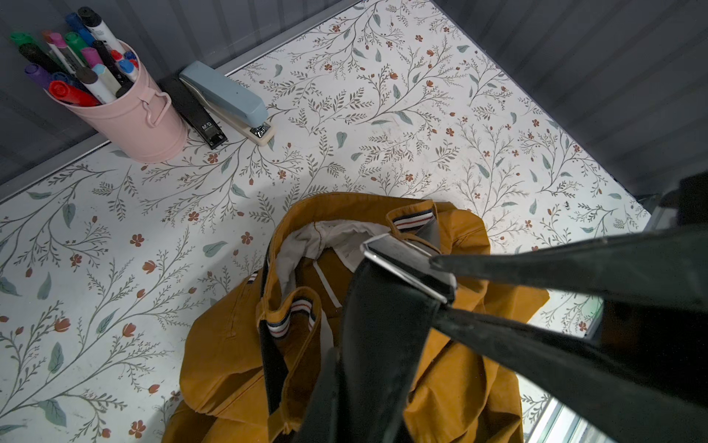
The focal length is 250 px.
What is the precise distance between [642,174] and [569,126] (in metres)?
0.16

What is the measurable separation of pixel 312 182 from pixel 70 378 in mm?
368

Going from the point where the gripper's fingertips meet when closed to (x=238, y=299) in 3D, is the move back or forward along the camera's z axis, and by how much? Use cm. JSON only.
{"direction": "forward", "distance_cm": 18.2}

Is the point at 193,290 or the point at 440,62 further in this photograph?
the point at 440,62

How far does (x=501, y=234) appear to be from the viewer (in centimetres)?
43.1

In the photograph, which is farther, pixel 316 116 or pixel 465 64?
pixel 465 64

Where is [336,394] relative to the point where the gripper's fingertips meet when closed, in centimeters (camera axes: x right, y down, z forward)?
(-0.5, -0.3, -2.3)

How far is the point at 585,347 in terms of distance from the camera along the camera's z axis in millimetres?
65

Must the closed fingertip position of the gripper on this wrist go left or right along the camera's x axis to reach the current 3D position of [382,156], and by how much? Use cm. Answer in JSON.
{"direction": "right", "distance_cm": 5.0}

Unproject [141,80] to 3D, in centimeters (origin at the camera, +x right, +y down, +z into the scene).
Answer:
(-24.2, -15.0, 28.2)

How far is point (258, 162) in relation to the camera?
396mm

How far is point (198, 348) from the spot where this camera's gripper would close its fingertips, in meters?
0.24

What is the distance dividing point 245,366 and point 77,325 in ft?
0.80

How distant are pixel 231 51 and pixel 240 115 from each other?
0.544 ft

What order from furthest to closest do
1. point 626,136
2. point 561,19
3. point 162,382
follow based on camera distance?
point 626,136, point 561,19, point 162,382

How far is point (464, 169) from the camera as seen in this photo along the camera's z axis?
455 millimetres

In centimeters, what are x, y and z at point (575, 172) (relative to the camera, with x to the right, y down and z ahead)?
(44.3, -9.1, 49.5)

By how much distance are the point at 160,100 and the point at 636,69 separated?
2.514 ft

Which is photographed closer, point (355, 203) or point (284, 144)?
point (355, 203)

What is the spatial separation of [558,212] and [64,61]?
0.72 meters

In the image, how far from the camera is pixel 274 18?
44.6 centimetres

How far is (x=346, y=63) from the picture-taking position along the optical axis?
1.565ft

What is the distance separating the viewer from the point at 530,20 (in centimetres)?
50.5

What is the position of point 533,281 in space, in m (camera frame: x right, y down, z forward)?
(0.056, 0.018, 0.078)

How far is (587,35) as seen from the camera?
460mm

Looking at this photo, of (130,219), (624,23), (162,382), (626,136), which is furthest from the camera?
(626,136)

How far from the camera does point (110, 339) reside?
12.00 inches
